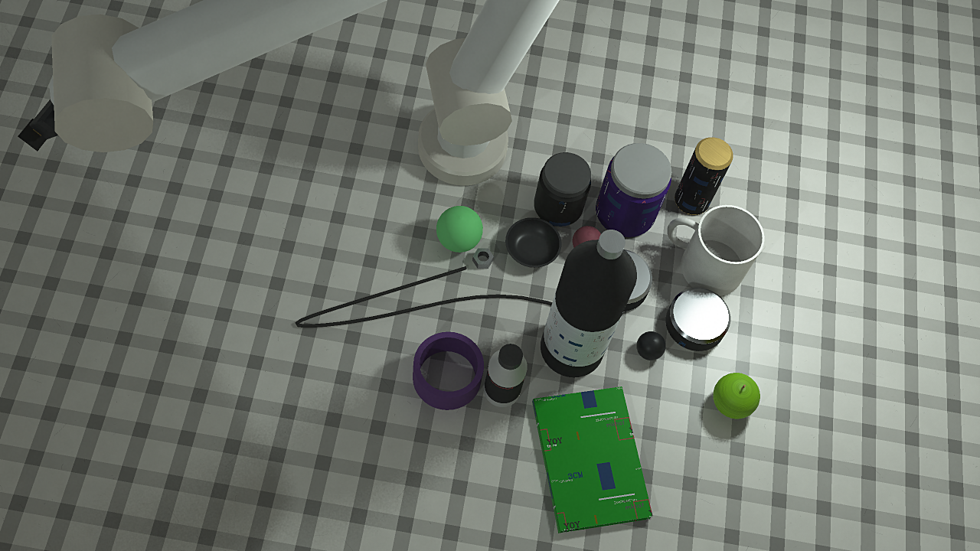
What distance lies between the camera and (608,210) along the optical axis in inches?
62.98

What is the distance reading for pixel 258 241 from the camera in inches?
62.57

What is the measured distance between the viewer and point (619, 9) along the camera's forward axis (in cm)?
182.7

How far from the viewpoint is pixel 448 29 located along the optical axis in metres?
1.781

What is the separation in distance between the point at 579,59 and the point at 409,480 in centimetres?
72.4

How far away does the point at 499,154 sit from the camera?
5.395 ft

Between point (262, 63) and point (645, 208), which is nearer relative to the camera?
point (645, 208)

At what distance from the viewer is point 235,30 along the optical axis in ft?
3.901

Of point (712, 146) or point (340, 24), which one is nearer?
point (712, 146)

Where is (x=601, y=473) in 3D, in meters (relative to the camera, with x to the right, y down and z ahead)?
(0.144, 0.256, 1.467)

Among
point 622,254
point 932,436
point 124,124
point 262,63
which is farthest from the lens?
point 262,63

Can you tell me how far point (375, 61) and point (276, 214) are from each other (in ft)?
0.997

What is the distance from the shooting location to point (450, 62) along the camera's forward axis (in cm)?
152.3

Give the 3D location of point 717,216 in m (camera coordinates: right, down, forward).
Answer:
(0.316, -0.083, 1.579)

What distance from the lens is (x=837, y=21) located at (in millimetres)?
1852

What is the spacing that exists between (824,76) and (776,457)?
64.7 centimetres

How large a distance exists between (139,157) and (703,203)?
815 millimetres
